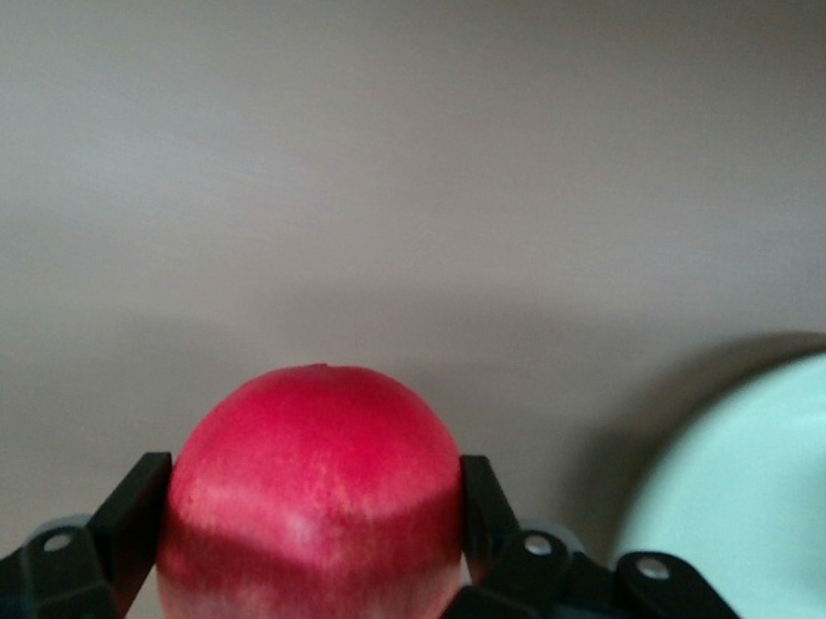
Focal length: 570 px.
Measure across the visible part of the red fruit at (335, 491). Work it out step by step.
True size ≈ 6.9 cm
Edges: (168, 491), (460, 491)
Size in the image = 460 - 168 = 292 px
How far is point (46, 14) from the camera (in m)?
0.252
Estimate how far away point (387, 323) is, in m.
0.259
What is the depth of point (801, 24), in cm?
24.9
